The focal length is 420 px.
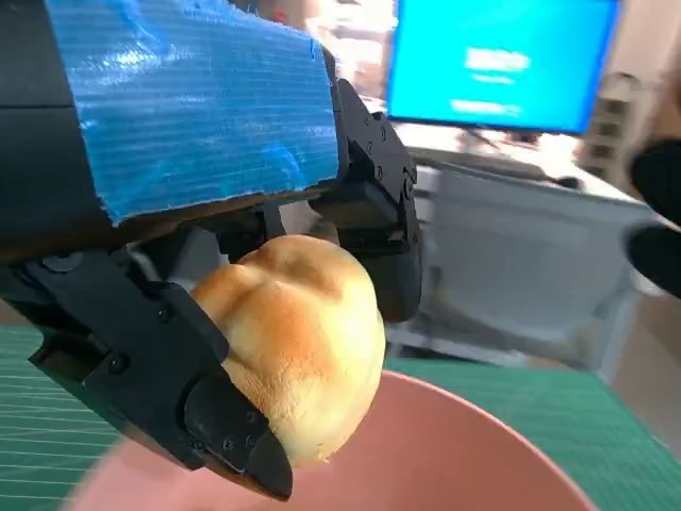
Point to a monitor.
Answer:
(500, 59)

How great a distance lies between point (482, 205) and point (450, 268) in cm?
15.4

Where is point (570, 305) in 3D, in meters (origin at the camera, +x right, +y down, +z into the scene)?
(0.506, 0.102, 0.906)

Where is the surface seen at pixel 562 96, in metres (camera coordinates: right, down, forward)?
(0.558, -0.405, 1.034)

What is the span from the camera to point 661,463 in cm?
32.4

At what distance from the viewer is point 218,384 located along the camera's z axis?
0.302 ft

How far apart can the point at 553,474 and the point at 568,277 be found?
0.80 m

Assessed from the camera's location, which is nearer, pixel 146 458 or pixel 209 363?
pixel 209 363

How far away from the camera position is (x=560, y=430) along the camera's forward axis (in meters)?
0.35

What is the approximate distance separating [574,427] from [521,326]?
0.63 m

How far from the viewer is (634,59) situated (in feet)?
9.75

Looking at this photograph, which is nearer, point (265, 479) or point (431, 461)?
point (265, 479)

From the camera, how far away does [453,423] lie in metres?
0.22

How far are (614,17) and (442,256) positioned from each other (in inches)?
27.71

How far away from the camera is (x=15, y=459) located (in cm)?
26.5

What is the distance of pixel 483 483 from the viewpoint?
20.7 cm

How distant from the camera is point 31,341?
1.240 ft

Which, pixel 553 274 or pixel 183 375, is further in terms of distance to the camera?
pixel 553 274
